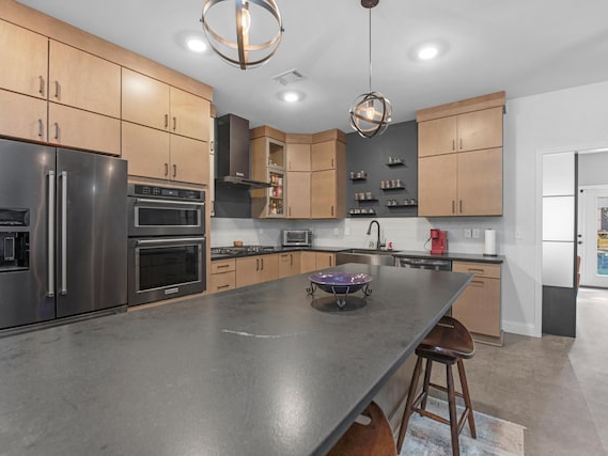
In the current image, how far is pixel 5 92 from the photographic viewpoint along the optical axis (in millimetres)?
1977

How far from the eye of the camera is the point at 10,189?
1.91 metres

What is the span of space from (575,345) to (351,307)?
3.32m

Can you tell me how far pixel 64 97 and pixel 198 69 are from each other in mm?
1109

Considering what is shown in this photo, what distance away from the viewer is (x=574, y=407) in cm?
216

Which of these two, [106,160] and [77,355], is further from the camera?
[106,160]

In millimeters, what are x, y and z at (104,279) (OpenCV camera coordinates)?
(-1471, 378, 2319)

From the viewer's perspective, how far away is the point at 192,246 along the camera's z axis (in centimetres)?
301

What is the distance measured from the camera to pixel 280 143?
471cm

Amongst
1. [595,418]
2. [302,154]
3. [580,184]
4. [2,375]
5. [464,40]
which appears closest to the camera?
[2,375]

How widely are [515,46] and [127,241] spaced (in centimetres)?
346

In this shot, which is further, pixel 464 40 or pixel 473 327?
pixel 473 327

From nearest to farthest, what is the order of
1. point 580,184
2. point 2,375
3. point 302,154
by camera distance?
point 2,375, point 302,154, point 580,184

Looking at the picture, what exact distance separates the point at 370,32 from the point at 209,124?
1.80 m

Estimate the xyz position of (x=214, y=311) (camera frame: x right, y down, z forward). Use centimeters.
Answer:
(-36, 34, 128)

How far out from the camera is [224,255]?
3486 millimetres

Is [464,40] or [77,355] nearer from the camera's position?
[77,355]

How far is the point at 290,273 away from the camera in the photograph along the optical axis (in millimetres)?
4429

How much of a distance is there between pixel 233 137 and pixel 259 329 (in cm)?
328

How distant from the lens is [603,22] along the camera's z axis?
224 centimetres

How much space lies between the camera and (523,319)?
358 centimetres

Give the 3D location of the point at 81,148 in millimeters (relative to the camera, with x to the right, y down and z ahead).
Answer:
(-1642, -583, 2327)

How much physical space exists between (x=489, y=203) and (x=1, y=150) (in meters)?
4.20
